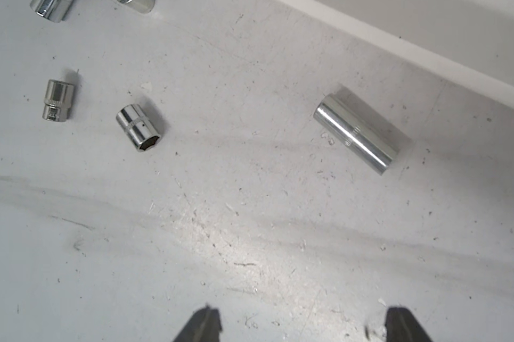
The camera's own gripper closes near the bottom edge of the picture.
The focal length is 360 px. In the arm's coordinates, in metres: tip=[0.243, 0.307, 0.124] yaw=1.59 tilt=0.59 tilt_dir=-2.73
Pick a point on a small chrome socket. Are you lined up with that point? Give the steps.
Small chrome socket: pixel (132, 120)
Where the gripper would land: (354, 236)
Offset right in the picture ≈ -0.139 m
Offset up in the picture ≈ 0.062 m
Picture right, in the arm's axes = (cos(yaw), sin(yaw)) = (cos(1.59), sin(1.59)) = (-0.019, 1.000)
Picture up, in the arm's axes = (-sin(yaw), cos(yaw)) = (-1.000, -0.019)
Move = offset right × picture right + offset up × picture up = -0.139 × (-0.019, 1.000) + 0.062 × (-1.000, -0.019) = (-0.059, -0.140) m
New position = tip + move = (0.243, 0.307) + (-0.059, -0.140) = (0.184, 0.167) m
Distance to move = √((-0.059)² + (-0.140)²) = 0.152 m
Lined up (within 0.02 m)? 0.152 ≥ 0.02, so no
